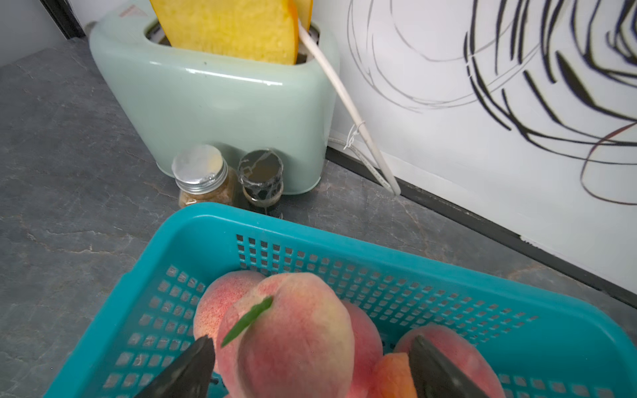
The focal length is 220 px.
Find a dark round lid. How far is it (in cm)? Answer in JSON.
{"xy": [259, 170], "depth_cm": 20.1}
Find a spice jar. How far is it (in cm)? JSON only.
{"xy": [204, 176], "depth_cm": 18.3}
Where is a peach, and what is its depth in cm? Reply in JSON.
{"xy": [368, 344], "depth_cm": 17.4}
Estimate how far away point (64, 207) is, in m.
0.277
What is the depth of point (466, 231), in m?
0.316
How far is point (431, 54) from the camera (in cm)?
26.5
